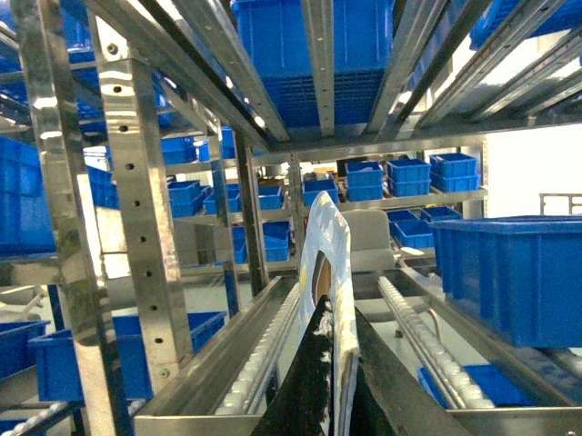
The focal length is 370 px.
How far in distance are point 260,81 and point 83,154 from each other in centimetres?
38.4

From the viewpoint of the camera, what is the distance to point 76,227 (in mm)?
487

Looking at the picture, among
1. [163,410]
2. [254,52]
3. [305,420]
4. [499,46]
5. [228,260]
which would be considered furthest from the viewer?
[228,260]

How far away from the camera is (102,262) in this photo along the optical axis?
1.735ft

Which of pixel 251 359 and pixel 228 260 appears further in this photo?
pixel 228 260

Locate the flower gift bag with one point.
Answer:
(332, 240)

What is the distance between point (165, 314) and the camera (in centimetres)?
53.2

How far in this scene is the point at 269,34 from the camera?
0.785 meters

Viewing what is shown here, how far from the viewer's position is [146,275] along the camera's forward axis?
0.525 meters

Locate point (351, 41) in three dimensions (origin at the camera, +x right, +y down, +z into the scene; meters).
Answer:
(0.109, -0.389, 0.765)

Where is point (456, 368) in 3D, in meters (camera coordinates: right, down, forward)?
(0.227, 0.207, 0.531)

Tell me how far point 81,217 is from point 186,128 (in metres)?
0.678

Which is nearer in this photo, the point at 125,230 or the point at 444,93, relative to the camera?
the point at 125,230

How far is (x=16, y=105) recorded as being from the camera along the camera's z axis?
914 mm

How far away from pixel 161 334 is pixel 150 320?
2.7 cm

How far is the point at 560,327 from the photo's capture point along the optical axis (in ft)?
1.676

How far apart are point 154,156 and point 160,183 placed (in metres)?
0.038

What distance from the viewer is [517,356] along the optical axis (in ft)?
1.623
